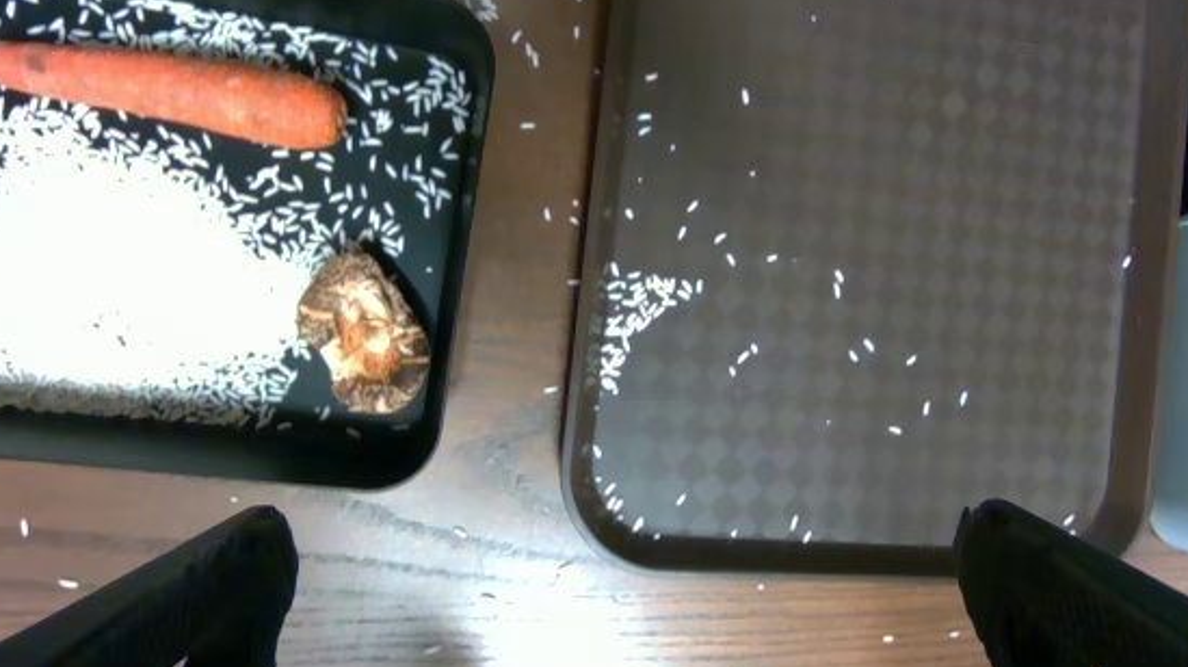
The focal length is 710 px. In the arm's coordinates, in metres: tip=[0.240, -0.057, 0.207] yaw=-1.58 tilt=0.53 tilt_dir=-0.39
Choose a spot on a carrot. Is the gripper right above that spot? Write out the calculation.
Carrot: at (236, 98)
Going straight down, the gripper lands at: (520, 381)
Error right in the image ≈ -0.108 m
Error up in the image ≈ 0.108 m
Image right, in the arm's axes = (cos(yaw), sin(yaw)) = (cos(-1.58), sin(-1.58)) = (-0.009, -1.000)
Image up, in the arm's axes = (-sin(yaw), cos(yaw)) = (1.000, -0.009)
Move = error right × image right + error up × image up = -0.108 × (-0.009, -1.000) + 0.108 × (1.000, -0.009) = (0.109, 0.107) m
New position = tip + move = (0.240, -0.057) + (0.109, 0.107) = (0.349, 0.050) m
Distance to move = √(0.109² + 0.107²) = 0.153 m
Lined up (within 0.02 m)? 0.153 ≥ 0.02, so no
